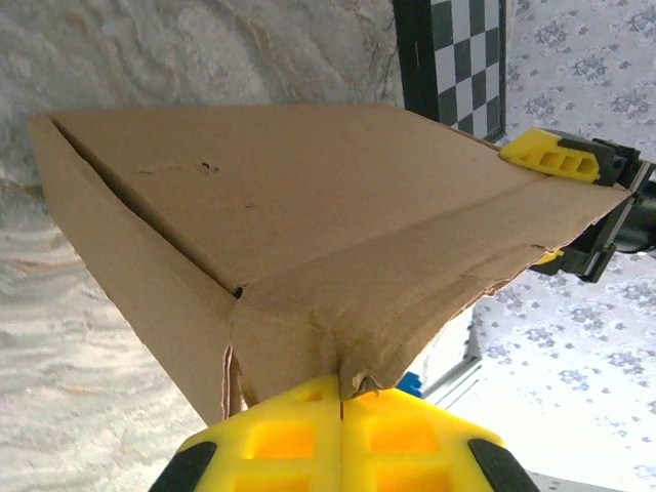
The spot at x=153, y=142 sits 6.8 in from the camera.
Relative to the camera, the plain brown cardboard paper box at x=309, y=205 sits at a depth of 5.9 in.
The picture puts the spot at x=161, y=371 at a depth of 10.7 in.
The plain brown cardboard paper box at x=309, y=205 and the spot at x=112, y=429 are 8.4 in apart.
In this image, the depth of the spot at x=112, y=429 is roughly 10.0 in.
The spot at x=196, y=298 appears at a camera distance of 4.3 in.
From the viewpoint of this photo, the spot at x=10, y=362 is 8.1 in away.
